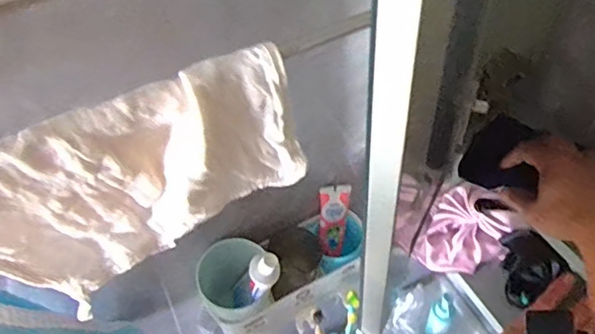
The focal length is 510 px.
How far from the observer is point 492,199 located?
61.4 centimetres

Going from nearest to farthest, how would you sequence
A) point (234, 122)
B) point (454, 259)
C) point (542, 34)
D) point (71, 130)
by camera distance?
point (71, 130), point (234, 122), point (542, 34), point (454, 259)

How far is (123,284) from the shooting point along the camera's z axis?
1.882 ft

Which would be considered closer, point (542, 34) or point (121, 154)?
point (121, 154)

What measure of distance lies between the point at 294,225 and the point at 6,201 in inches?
15.18

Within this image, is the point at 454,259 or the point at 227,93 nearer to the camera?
the point at 227,93

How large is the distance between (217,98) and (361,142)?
291 mm

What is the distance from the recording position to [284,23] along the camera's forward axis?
15.83 inches

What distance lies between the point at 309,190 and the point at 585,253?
29.7 cm

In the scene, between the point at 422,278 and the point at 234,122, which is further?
the point at 422,278

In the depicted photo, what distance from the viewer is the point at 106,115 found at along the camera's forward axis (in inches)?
10.47

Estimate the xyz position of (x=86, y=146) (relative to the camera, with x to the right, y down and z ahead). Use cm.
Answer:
(-11.0, -1.1, 26.6)

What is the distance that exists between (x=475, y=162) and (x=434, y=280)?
1.603 ft

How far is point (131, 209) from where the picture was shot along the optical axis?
0.321 meters

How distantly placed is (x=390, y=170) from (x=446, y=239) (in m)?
0.417

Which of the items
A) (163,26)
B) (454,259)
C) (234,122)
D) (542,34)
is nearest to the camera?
(234,122)

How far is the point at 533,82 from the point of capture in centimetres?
53.6

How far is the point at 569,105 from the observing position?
52.4 centimetres

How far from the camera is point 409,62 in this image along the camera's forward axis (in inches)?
8.15

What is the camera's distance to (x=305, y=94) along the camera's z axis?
1.611ft

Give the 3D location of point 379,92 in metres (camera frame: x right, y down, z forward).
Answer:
(0.038, -0.034, 0.230)

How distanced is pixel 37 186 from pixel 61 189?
0.041 feet

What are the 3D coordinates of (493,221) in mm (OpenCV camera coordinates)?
(236, 65, 618)
